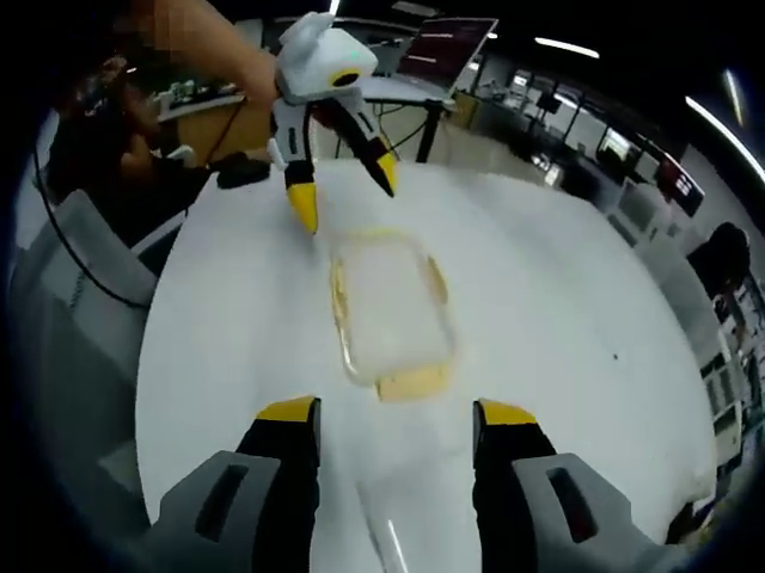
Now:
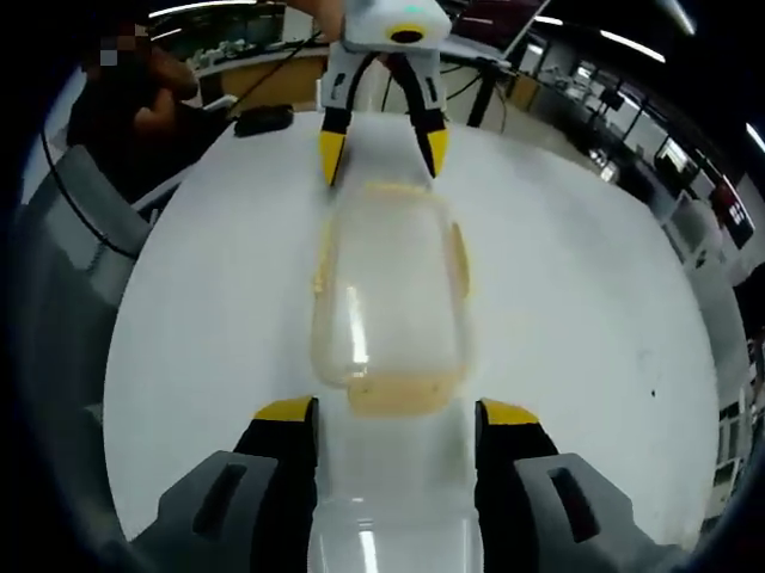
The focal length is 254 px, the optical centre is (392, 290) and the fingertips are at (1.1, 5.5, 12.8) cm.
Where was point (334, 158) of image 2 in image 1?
[310, 207]
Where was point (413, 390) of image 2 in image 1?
[424, 376]
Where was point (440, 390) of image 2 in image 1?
[443, 375]
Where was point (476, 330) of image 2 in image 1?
[458, 330]
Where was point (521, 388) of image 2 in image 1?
[511, 382]
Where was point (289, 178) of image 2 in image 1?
[273, 225]
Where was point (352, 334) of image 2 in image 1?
[370, 346]
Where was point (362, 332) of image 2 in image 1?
[377, 344]
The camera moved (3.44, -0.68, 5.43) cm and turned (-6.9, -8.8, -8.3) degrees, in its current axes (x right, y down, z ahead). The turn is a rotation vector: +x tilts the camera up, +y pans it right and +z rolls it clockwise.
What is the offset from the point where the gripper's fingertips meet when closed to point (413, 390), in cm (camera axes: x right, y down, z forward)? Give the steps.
In image 1: (424, 376)
Lens distortion: small
With the camera's turn undone = (424, 376) rotated by (6.9, 8.8, 8.3) degrees = (452, 351)
Disparity in x = 452 - 413 = 39 px
Pixels from centre = 452 - 392 = 60 px
Depth = (focal length * move right - pixels from centre * move ahead) / disparity = (254 * 3.44 - 60 * 5.43) / 39 = (873.76 - 325.8) / 39 = 547.96 / 39 = 14.1 cm
Right of the camera ≈ 1.2 cm
Down from the camera ≈ 6.0 cm
From the fingertips = (right, down, depth) - fingertips = (1.2, 6.0, 14.1) - (1.1, 5.5, 12.8) = (0.1, 0.5, 1.3) cm
Between the fingers? maybe
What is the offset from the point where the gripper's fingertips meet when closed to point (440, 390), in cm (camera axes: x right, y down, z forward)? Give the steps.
In image 1: (443, 375)
Lens distortion: small
With the camera's turn undone = (443, 375) rotated by (6.9, 8.8, 8.3) degrees = (472, 354)
Disparity in y = 354 - 390 = -36 px
Pixels from centre = 354 - 290 = 64 px
Depth = (focal length * move down - pixels from centre * move ahead) / disparity = (254 * (-0.68) - 64 * 5.43) / (-36) = (-172.72 - 347.52) / (-36) = -520.24 / (-36) = 14.5 cm
Right of the camera ≈ 2.9 cm
Down from the camera ≈ 6.2 cm
From the fingertips = (right, down, depth) - fingertips = (2.9, 6.2, 14.5) - (1.1, 5.5, 12.8) = (1.8, 0.7, 1.7) cm
Between the fingers? no
